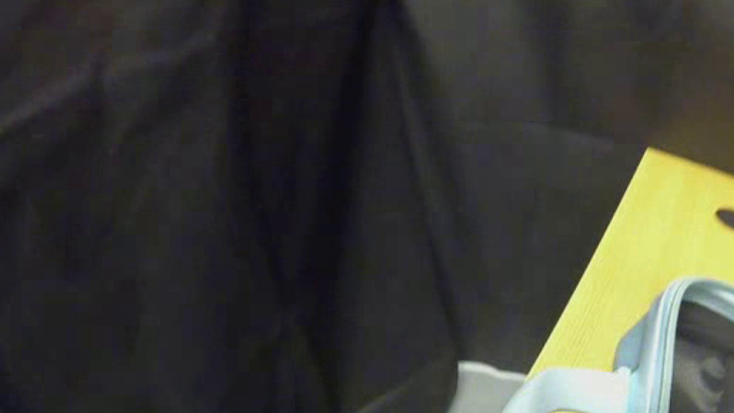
Estimate the distance between the camera and the point at (425, 259). 0.814 meters, roughly.
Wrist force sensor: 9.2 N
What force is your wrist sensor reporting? My wrist sensor is reporting 9.2 N.
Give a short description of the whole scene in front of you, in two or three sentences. Most of the view is taken up by dark fabric with soft folds running through it. At the right is a yellow board with a dark opening near the edge of the picture. In front of it, in the bottom right corner, is a pale blue object with a rounded rim around a dark area.
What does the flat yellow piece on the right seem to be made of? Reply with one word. Wood
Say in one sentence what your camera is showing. A dark, creased cloth fills most of the view, with part of a yellow board and a pale blue object in the lower right.
Let me know the depth of the black cloth wall at (187, 183). The camera is 0.437 meters from the black cloth wall at (187, 183).
